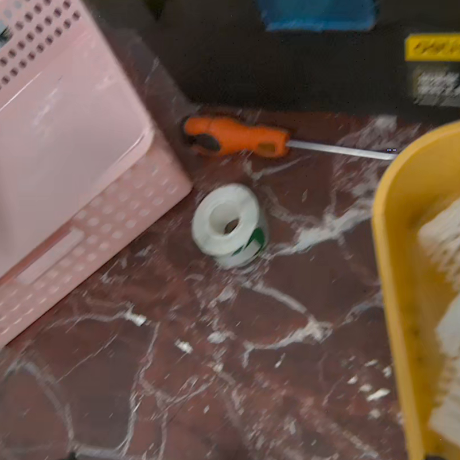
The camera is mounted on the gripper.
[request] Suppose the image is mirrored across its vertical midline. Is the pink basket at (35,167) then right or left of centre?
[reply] right
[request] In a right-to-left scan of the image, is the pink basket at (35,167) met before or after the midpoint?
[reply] after
